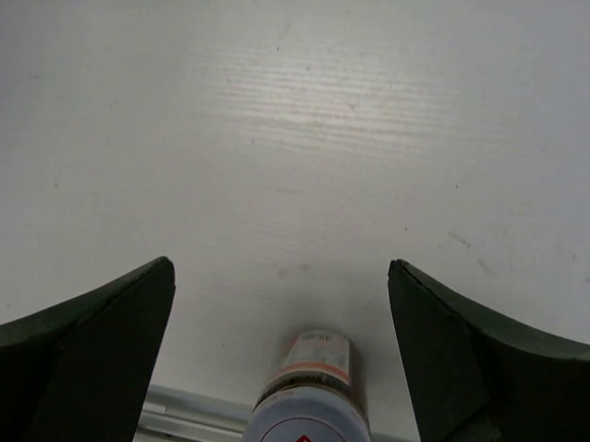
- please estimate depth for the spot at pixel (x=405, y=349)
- 125 mm.
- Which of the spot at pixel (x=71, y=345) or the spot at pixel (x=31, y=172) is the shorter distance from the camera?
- The spot at pixel (x=71, y=345).
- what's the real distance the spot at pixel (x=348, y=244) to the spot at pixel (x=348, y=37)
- 134 mm.
